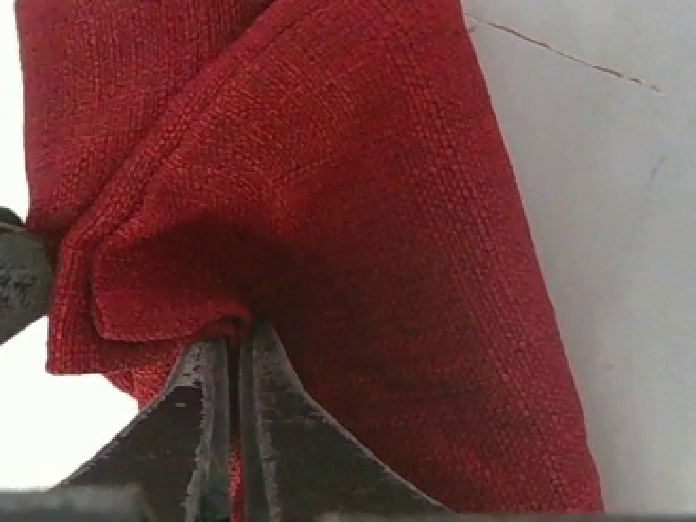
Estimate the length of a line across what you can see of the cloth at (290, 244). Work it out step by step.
Actual span ≈ 7.0 cm
Edge pixels: (56, 279), (522, 210)
Apparent span = sqrt((522 - 56)^2 + (279 - 210)^2) = 471 px
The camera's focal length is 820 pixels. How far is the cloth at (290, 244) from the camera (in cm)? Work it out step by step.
Depth = focal length * actual span / apparent span = 820 * 7.0 / 471 = 12.2 cm
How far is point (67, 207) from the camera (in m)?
0.128
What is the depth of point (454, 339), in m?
0.121
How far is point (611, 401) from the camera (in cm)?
12.4
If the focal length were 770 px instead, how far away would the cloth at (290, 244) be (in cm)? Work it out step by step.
Depth = focal length * actual span / apparent span = 770 * 7.0 / 471 = 11.4 cm
